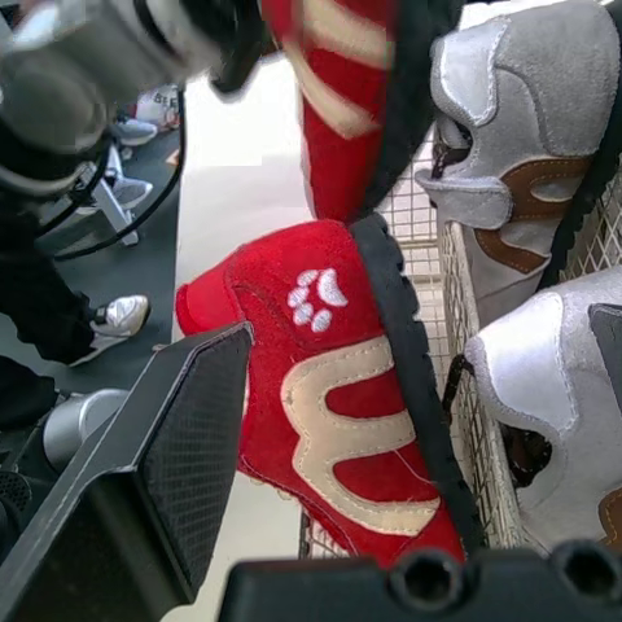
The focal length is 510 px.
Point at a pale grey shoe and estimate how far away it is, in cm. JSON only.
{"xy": [539, 87], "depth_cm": 15.3}
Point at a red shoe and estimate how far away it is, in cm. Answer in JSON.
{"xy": [344, 428], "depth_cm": 14.4}
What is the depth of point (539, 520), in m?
0.13
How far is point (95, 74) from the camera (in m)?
0.25
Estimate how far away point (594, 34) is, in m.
0.15
